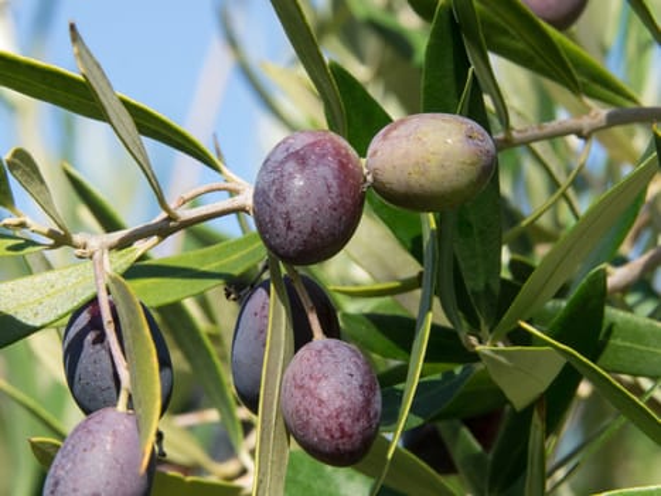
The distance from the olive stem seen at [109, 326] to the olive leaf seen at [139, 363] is 0.02 metres.
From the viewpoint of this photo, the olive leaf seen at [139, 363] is 0.32 metres away.
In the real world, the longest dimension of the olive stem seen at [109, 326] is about 0.03 metres.
